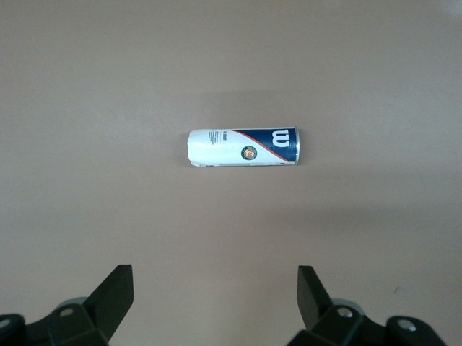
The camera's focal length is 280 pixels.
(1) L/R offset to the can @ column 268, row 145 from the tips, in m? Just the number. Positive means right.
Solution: 0.076
